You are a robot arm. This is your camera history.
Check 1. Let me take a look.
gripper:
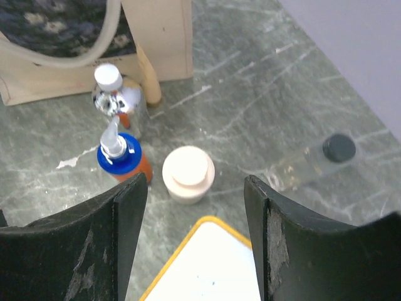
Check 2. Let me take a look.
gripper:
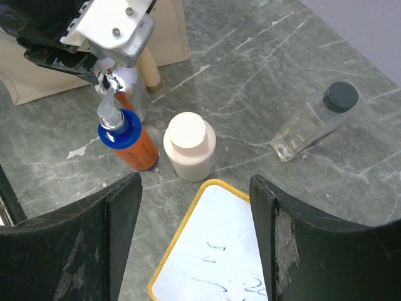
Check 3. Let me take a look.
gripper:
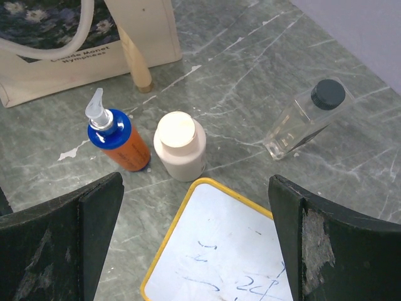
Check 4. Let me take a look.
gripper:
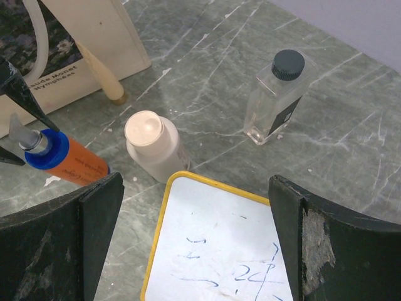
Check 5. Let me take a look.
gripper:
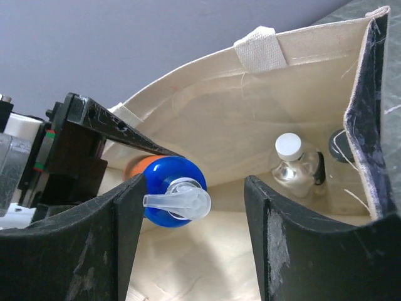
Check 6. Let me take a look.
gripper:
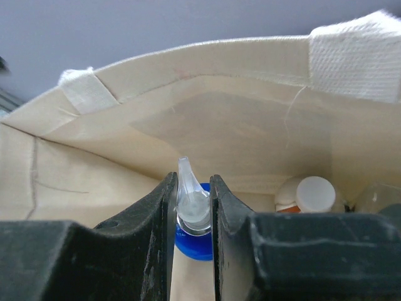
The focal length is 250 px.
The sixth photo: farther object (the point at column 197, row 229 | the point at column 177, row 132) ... point at column 177, row 132
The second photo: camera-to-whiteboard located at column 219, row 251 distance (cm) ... 30.4
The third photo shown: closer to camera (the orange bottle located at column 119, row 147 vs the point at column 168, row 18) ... orange bottle located at column 119, row 147
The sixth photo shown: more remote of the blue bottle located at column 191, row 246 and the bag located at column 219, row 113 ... bag
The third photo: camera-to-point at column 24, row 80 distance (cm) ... 45.3
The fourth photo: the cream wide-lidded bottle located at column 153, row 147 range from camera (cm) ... 29.2
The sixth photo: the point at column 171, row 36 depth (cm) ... 49.3
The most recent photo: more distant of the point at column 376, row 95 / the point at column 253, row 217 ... point at column 376, row 95
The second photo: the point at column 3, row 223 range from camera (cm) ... 41.2
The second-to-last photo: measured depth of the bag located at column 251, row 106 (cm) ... 29.2
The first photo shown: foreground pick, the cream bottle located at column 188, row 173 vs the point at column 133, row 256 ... point at column 133, row 256
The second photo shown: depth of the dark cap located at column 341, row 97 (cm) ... 28.2
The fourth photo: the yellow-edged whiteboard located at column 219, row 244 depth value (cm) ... 28.8
